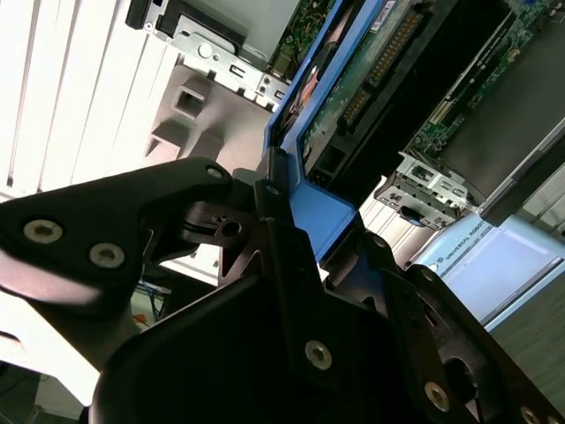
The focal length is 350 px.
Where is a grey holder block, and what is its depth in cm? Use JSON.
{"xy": [192, 93], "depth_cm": 38.9}
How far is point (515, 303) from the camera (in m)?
0.581
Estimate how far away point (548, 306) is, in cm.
174.8
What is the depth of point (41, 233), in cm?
6.6
